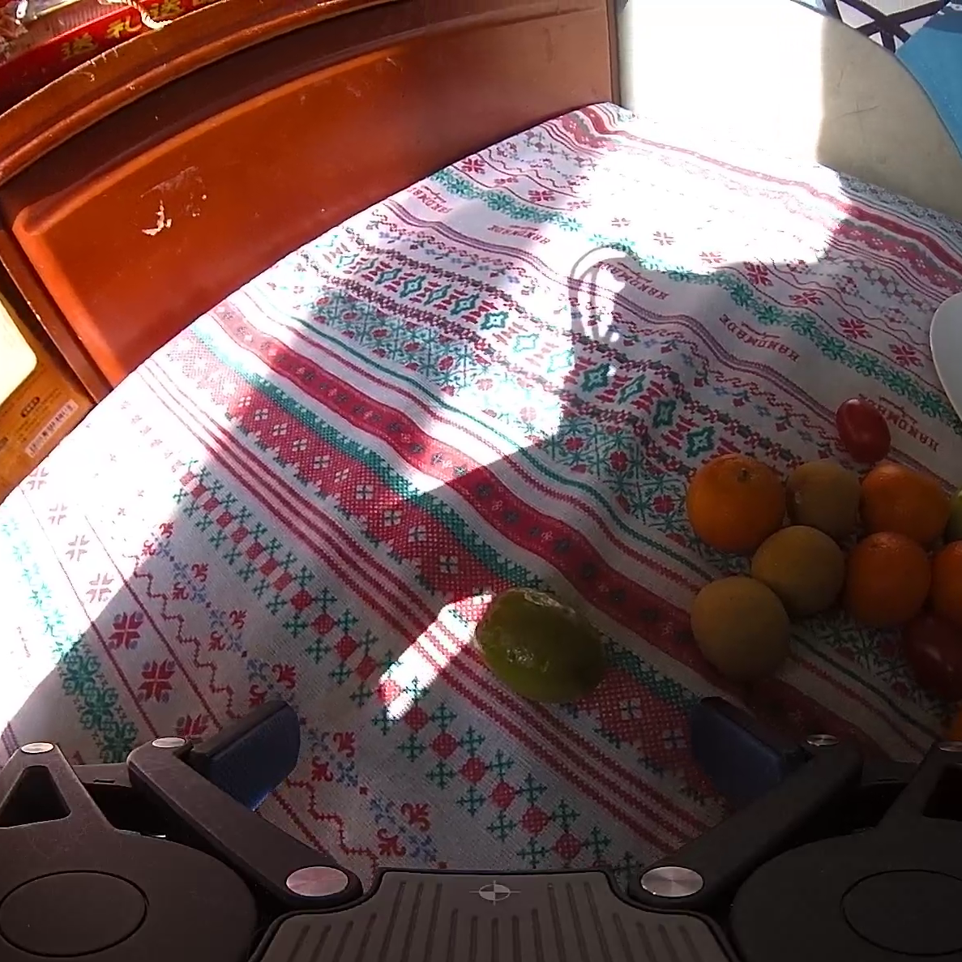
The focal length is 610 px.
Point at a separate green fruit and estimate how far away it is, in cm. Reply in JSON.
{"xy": [540, 645], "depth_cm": 15.1}
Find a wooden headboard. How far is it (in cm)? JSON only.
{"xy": [300, 163], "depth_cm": 26.1}
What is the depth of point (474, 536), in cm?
19.5
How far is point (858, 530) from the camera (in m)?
0.173
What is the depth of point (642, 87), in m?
0.371
